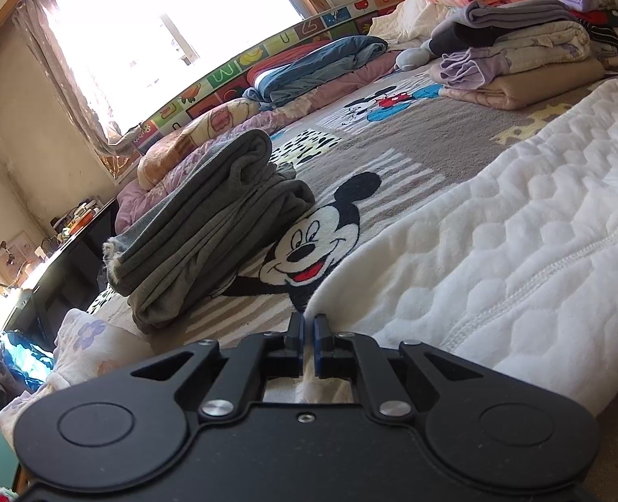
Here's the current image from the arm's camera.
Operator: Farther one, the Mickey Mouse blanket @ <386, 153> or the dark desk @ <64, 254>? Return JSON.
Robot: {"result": "dark desk"}
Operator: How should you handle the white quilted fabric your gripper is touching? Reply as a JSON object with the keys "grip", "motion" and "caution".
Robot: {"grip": "pinch the edge of the fabric gently between both fingers", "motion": "lift and move it slowly so it doesn't slip or bunch up", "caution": "avoid catching the cover underneath"}
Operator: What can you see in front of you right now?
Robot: I see a bed with a Mickey Mouse cover, a white quilted fabric by my gripper, several folded fabrics and blankets, a bright window behind the bed, and a dark, cluttered desk to the left.
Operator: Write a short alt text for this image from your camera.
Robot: A black two-fingered gripper at the edge of a white quilted fabric on a bed with a cartoon-patterned cover and folded textiles.
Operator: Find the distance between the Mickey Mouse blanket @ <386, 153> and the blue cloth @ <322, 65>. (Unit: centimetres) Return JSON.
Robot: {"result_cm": 86.4}
